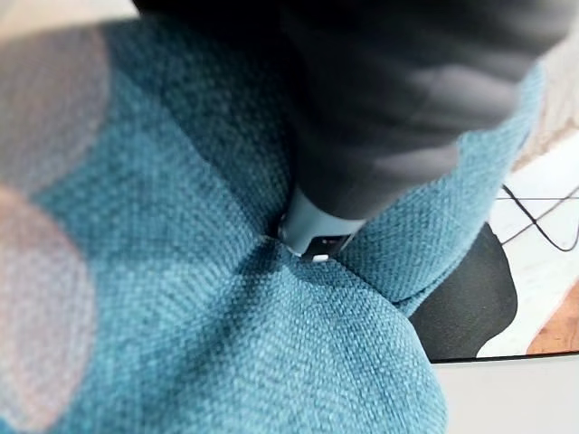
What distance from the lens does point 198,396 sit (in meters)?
0.07

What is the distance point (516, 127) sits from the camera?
0.08 meters

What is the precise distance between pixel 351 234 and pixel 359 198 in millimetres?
18

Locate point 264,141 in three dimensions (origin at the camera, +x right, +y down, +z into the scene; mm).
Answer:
(-7, -22, 68)

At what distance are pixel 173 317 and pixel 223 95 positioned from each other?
0.05 metres

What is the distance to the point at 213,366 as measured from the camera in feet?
0.24

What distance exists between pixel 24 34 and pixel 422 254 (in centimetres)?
13.0

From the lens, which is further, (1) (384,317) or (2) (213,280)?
(1) (384,317)

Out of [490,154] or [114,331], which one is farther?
[490,154]

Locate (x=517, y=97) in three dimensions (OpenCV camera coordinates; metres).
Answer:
(0.044, -0.027, 0.056)

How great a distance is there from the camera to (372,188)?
70 mm

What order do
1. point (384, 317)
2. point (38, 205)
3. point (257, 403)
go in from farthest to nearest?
point (384, 317), point (257, 403), point (38, 205)

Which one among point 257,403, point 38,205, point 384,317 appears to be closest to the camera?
point 38,205

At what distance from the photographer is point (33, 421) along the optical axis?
0.163ft

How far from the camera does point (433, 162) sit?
6.6 centimetres

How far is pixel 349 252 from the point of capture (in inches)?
4.45

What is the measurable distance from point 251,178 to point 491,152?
0.07 meters

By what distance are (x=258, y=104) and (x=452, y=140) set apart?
0.143 ft

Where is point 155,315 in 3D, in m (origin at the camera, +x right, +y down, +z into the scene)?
(-0.033, 0.019, 0.067)

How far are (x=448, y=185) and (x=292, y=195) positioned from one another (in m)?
0.05

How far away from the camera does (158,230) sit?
64 millimetres

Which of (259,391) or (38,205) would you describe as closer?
(38,205)

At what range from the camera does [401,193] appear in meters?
0.07
